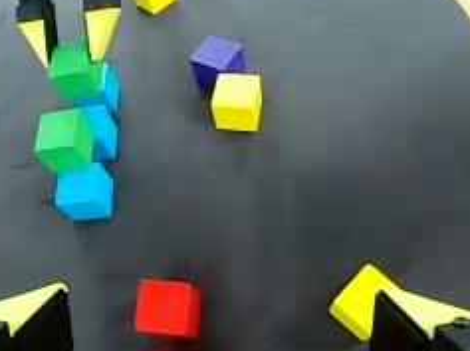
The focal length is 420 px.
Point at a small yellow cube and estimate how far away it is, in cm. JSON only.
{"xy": [236, 92], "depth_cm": 29.2}
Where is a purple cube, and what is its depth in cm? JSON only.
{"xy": [221, 56], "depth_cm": 31.2}
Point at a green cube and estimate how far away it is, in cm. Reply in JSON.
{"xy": [66, 135], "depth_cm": 25.5}
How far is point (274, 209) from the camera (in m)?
0.273
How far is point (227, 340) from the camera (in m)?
0.230
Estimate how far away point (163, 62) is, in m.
0.361
